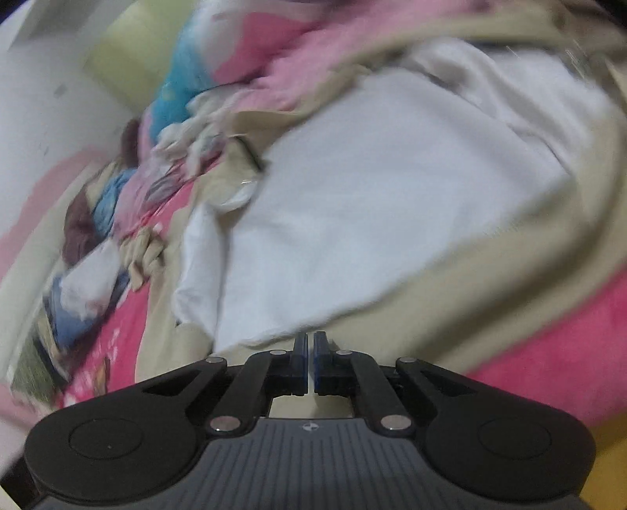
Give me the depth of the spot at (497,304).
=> 0.110 m
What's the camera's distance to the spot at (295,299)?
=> 0.206 m
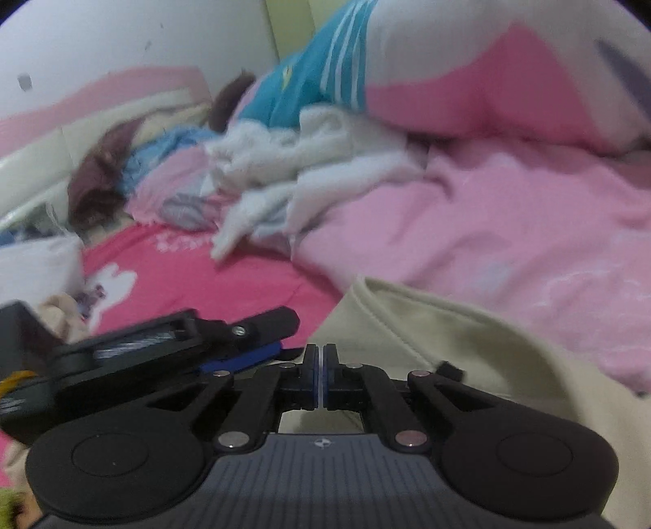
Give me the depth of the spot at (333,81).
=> 0.364 m
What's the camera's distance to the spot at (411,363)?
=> 0.131 m
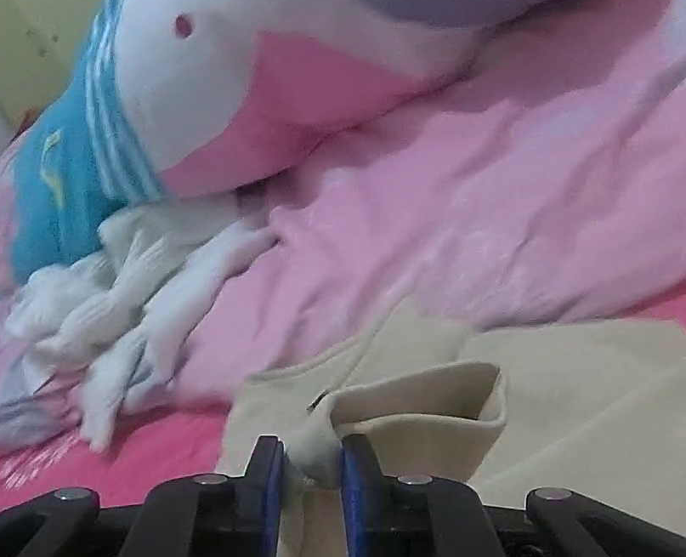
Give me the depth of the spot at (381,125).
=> 0.577 m
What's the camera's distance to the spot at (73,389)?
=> 0.682 m
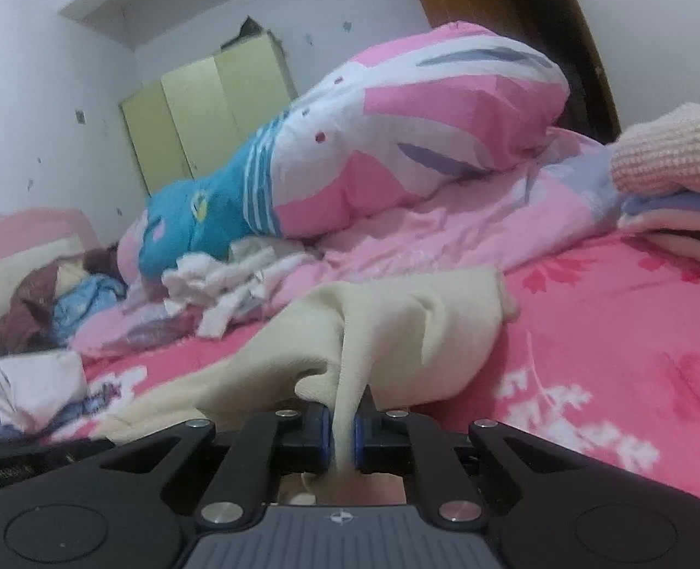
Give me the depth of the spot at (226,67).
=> 2.039 m
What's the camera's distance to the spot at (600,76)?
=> 1.679 m
